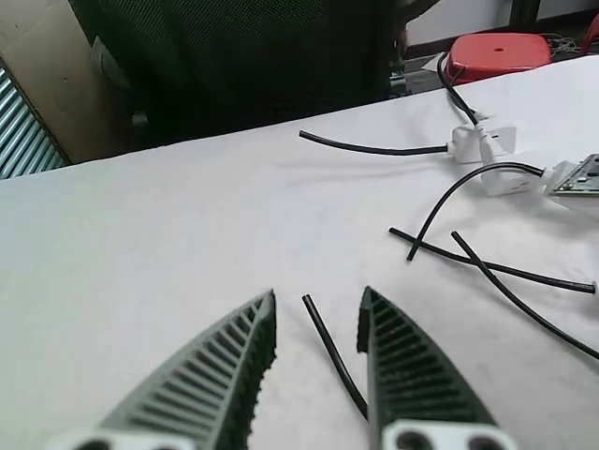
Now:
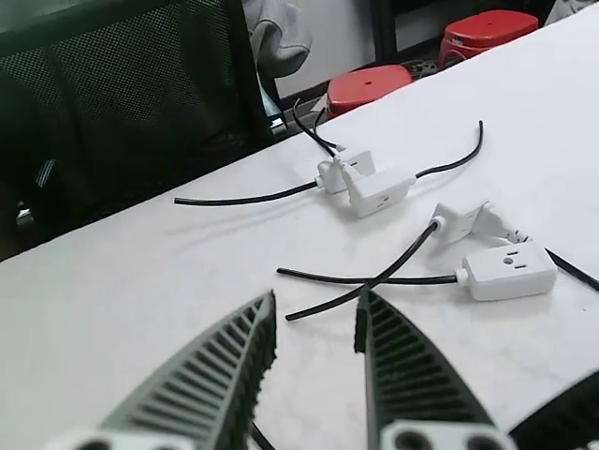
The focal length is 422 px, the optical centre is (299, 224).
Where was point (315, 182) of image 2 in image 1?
[446, 147]
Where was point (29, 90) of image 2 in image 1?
out of view
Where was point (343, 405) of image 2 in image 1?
hidden
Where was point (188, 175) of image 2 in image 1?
[296, 110]
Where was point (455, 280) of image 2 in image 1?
[592, 291]
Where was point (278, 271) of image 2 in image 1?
[390, 231]
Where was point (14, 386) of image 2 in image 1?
[128, 271]
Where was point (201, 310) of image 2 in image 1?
[308, 248]
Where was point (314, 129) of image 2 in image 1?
[450, 90]
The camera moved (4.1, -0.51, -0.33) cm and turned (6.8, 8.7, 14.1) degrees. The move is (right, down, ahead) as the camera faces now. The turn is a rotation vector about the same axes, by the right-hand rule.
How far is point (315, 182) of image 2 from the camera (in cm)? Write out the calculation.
Match in image 1: (446, 147)
Lens distortion: small
Without the rotation = (446, 147) rotated by (-6.8, -8.7, -14.1) degrees = (360, 175)
Shift in x = 360 - 315 = 45 px
Pixels from centre = 360 - 299 = 61 px
Depth = (focal length · move right - pixels from centre · move ahead) / shift = (422 · 4.1 - 61 · (-0.33)) / 45 = (1730.2 - (-20.13)) / 45 = 1750.33 / 45 = 38.9 cm
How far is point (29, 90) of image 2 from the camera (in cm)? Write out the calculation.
Match in image 1: out of view, so can't triangulate
Estimated depth ≈ 56.1 cm
